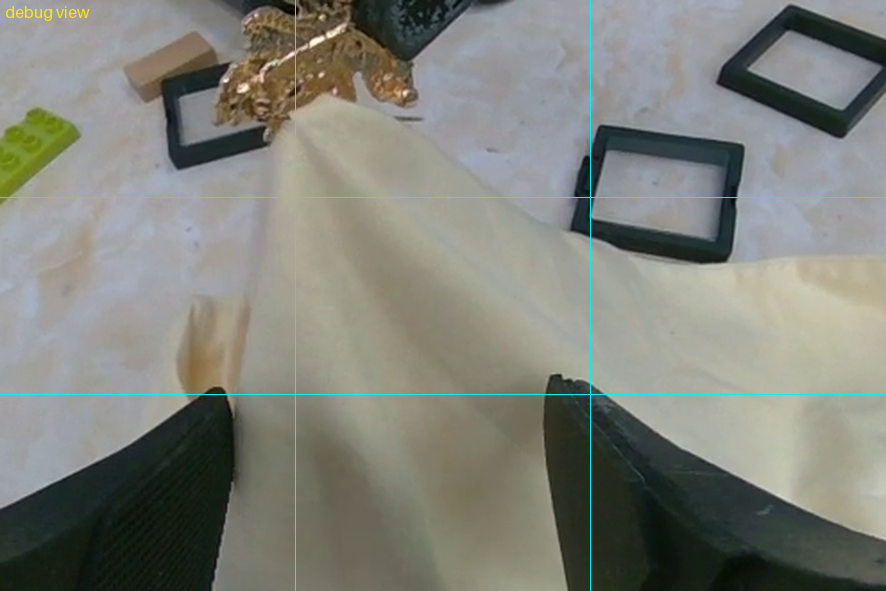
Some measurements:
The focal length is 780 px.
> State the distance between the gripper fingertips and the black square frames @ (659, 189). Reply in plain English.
About 26.4 centimeters.
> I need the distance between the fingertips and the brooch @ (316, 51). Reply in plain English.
My estimate: 6.6 centimeters.
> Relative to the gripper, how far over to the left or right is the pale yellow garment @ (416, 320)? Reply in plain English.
That's 0.3 centimeters to the right.
